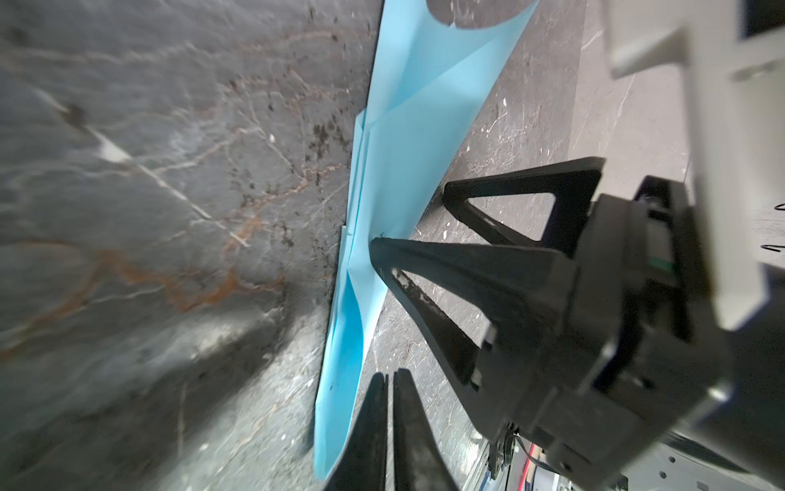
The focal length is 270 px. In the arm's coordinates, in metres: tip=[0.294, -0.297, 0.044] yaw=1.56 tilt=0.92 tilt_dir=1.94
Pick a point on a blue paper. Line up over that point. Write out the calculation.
Blue paper: at (391, 186)
Going straight down, the gripper lands at: (328, 354)
Offset right in the picture ≈ 0.032 m
Offset up in the picture ≈ 0.064 m
Picture right, in the arm's axes = (cos(yaw), sin(yaw)) = (cos(1.56), sin(1.56)) = (0.011, 1.000)
Picture up, in the arm's axes = (-sin(yaw), cos(yaw)) = (-1.000, 0.011)
Move = offset right × picture right + offset up × picture up = 0.032 × (0.011, 1.000) + 0.064 × (-1.000, 0.011) = (-0.064, 0.033) m
Target = tip + move = (0.294, -0.297) + (-0.064, 0.033) = (0.230, -0.264) m
Length of the move = √((-0.064)² + 0.033²) = 0.072 m
Lined up before the move (within 0.02 m)? 0.072 ≥ 0.02, so no
